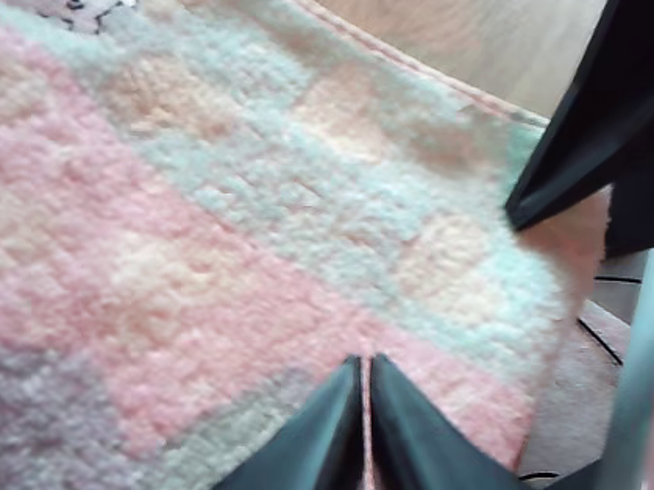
Tell me how far into the scene the surface at column 423, row 72 sits, measured from the camera.
(1) 135 mm (2) 222 mm
2
Tell me how far into the scene the surface at column 263, row 230 sits, measured from the camera.
(1) 185 mm (2) 98 mm
1
Tell me how far into the scene the surface at column 303, row 442 sits, measured from the camera.
(1) 67 mm (2) 98 mm (3) 31 mm (4) 46 mm
2
Tell me how far into the scene the surface at column 267, row 316 sits, measured from the camera.
(1) 172 mm (2) 100 mm
1
Tell me how far into the scene the surface at column 526, row 344 sits, measured from the camera.
(1) 625 mm (2) 182 mm (3) 1156 mm (4) 337 mm
2
